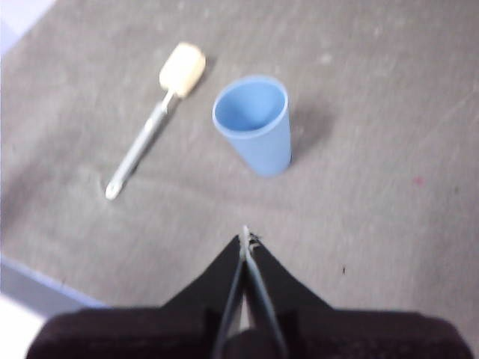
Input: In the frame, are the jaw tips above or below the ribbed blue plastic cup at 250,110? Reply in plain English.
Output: The jaw tips appear below the ribbed blue plastic cup at 250,110 in the frame.
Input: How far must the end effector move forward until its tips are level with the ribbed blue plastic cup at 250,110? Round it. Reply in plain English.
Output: To be level with the ribbed blue plastic cup at 250,110, the gripper must still advance 30 centimetres.
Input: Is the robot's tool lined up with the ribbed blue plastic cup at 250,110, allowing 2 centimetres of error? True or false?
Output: true
